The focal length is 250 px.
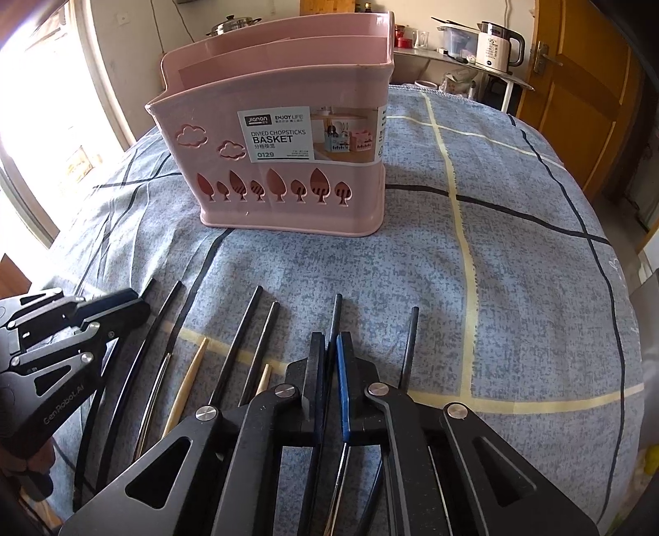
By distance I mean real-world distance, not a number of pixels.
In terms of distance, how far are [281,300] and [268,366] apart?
0.04 metres

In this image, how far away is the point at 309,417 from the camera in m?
0.07

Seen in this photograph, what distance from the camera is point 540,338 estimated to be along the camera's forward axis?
110mm

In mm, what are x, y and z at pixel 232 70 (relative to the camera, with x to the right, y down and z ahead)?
(-62, -133, 114)

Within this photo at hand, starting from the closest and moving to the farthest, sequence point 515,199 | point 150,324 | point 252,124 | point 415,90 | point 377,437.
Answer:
1. point 377,437
2. point 252,124
3. point 150,324
4. point 515,199
5. point 415,90

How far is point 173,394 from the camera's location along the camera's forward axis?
4.46 inches

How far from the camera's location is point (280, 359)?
0.406ft

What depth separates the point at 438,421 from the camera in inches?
2.42

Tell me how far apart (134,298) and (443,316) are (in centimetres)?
19.8

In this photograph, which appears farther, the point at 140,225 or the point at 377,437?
the point at 140,225

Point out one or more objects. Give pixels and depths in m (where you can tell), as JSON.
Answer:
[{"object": "wooden door", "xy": [576, 82]}, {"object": "black chopstick", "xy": [337, 309], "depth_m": 0.136}, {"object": "kettle", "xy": [496, 46]}]

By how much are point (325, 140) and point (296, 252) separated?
0.07 metres

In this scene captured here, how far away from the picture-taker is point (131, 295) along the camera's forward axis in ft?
0.45

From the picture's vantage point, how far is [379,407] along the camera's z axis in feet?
0.22

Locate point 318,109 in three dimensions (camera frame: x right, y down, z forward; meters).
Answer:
(-0.004, -0.078, 0.099)

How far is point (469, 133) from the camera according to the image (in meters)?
0.25

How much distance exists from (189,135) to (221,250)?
0.08 m

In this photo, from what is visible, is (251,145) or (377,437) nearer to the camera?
(377,437)
